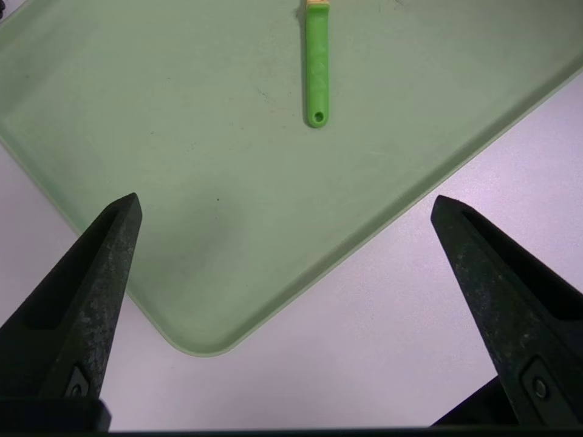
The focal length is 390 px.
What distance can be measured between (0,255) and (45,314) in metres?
0.25

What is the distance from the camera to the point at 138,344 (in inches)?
10.81

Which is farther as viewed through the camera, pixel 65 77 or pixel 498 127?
pixel 498 127

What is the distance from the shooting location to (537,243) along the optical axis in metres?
0.29

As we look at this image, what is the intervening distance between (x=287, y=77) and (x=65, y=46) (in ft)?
0.51

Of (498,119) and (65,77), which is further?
(498,119)

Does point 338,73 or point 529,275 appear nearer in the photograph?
point 529,275

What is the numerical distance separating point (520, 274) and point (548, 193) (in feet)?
0.77

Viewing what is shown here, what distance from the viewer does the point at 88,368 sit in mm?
78

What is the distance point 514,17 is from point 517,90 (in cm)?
4.9

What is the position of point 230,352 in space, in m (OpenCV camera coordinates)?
(-0.045, 0.097, 0.280)

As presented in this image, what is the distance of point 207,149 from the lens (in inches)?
10.58

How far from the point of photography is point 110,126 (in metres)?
0.26

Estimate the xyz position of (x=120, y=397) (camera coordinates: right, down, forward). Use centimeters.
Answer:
(-12.6, 13.1, 27.5)

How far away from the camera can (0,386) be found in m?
0.06

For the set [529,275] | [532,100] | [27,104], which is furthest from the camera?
[532,100]

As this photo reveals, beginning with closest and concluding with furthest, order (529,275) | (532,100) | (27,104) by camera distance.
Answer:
(529,275) < (27,104) < (532,100)

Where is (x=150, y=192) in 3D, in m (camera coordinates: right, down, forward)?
(-0.099, -0.019, 0.268)

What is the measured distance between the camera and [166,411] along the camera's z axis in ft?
0.91

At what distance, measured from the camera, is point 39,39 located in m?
0.26

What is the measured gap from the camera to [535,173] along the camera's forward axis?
0.943ft

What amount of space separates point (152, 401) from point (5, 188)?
18.7 centimetres

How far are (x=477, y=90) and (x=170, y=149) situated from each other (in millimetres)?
216
